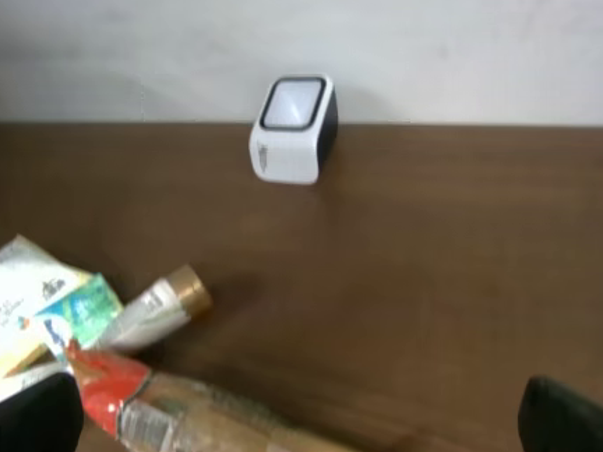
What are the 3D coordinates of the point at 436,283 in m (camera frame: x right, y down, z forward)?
(0.125, 0.054, 0.419)

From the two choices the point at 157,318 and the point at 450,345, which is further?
the point at 157,318

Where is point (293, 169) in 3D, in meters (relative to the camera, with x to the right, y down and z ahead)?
(-0.009, -0.069, 0.555)

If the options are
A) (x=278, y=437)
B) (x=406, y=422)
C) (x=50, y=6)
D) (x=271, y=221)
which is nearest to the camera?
(x=278, y=437)

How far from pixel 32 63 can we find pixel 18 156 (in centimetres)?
16.4

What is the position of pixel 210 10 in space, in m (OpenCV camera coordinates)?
(-0.121, -0.286, 0.602)

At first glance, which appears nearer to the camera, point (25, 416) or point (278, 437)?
point (25, 416)

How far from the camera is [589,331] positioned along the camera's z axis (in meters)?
0.36

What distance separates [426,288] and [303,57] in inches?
14.03

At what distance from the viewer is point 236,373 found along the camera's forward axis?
39.1 centimetres

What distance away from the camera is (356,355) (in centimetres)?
38.1

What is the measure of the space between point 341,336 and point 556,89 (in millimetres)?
388

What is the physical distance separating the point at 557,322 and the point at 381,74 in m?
0.36

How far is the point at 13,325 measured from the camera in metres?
0.44

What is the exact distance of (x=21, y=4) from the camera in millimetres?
700

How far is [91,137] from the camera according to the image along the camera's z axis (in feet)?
2.59

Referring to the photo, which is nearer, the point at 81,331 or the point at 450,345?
the point at 450,345

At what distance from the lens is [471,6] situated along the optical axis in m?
0.49

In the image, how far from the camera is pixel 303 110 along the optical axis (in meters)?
0.55

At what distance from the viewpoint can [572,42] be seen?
1.598 feet

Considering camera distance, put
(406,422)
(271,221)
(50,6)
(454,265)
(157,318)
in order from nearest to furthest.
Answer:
(406,422)
(157,318)
(454,265)
(271,221)
(50,6)

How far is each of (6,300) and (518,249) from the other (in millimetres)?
502

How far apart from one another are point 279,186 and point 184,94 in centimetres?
26.5
